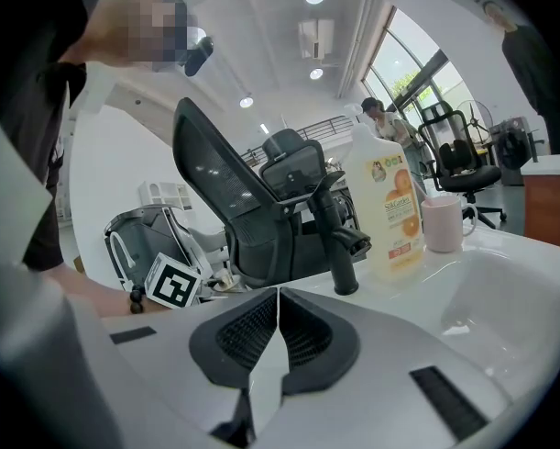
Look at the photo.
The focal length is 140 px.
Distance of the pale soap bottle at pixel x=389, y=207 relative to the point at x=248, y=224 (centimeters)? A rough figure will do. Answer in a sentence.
My estimate is 36 cm.
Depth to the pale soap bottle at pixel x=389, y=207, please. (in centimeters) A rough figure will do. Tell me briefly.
Roughly 17 cm from the viewpoint.
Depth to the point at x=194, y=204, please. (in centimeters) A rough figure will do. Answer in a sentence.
I'd say 290 cm.
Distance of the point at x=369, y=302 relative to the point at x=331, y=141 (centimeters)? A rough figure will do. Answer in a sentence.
My estimate is 580 cm.
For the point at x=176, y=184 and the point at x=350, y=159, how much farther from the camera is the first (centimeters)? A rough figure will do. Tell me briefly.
Estimated 230 cm.
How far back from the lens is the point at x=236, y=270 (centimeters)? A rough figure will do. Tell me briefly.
Approximately 54 cm.
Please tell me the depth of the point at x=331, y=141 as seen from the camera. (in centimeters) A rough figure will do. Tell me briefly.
Roughly 463 cm.
